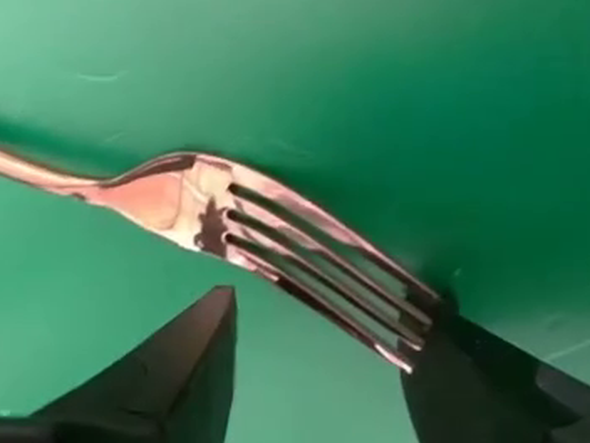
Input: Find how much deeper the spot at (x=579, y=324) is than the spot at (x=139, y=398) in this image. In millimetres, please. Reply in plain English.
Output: Around 32 millimetres deeper.
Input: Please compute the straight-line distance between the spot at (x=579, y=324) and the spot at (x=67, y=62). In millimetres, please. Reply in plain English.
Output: I'd say 104 millimetres.
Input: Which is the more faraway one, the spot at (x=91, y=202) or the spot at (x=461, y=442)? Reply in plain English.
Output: Farther: the spot at (x=91, y=202)
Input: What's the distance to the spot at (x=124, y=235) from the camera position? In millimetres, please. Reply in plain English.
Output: I'd say 117 millimetres.
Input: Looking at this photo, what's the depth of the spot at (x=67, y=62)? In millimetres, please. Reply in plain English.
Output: Somewhere near 103 millimetres.
